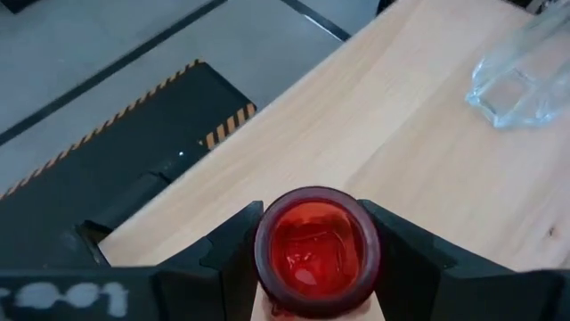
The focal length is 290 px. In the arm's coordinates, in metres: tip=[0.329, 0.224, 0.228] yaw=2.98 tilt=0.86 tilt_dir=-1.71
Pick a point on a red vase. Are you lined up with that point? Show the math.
Red vase: pixel (315, 250)
Going straight down, the gripper lands at: (306, 258)
Offset right in the picture ≈ -0.001 m
Offset up in the picture ≈ -0.017 m, ignoring height (the point only appears above the landing spot because of the viewpoint)
Picture right, in the arm's axes = (cos(yaw), sin(yaw)) = (cos(2.98), sin(2.98)) = (-0.987, 0.161)
Picture up, in the arm's axes = (-sin(yaw), cos(yaw)) = (-0.161, -0.987)
Move = offset right × picture right + offset up × picture up = -0.001 × (-0.987, 0.161) + (-0.017) × (-0.161, -0.987) = (0.004, 0.017) m
Goal = tip + move = (0.329, 0.224) + (0.004, 0.017) = (0.333, 0.241) m
Length of the move = √(0.004² + 0.017²) = 0.017 m
Lined up (within 0.02 m)? 0.017 < 0.02, so yes
